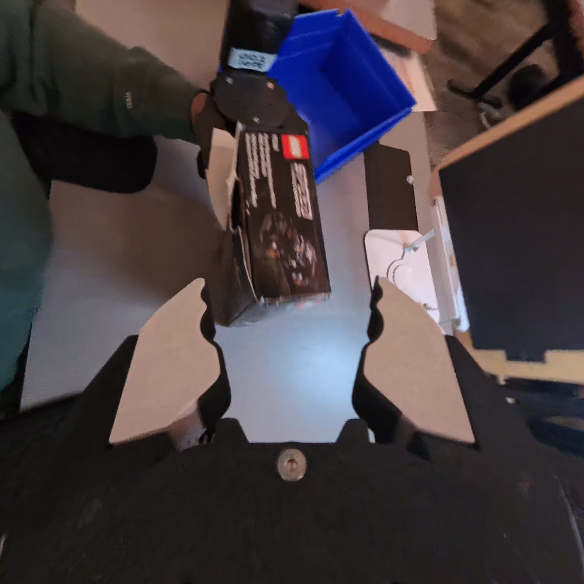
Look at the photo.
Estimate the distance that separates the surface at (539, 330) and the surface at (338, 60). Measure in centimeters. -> approximately 59.3 centimeters
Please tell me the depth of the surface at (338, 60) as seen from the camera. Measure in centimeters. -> approximately 49.8 centimeters
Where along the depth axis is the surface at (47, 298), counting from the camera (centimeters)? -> approximately 34.0 centimeters
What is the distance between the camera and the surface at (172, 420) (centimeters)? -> approximately 6.1 centimeters
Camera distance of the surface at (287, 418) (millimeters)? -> approximately 414 millimeters
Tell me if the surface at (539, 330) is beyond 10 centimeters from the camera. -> yes
